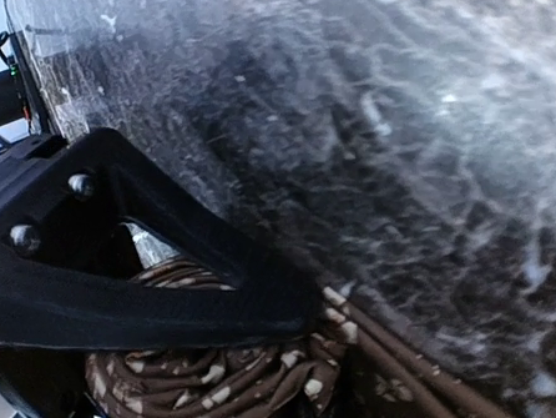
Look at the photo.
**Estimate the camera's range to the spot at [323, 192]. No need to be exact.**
Around 8 centimetres.

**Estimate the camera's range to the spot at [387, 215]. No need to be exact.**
Around 7 centimetres.

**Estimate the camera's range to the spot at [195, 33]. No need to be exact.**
Around 9 centimetres.

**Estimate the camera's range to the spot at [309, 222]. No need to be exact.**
Around 9 centimetres.

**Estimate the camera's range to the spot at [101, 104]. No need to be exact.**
Around 19 centimetres.

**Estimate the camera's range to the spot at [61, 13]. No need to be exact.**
Around 20 centimetres.

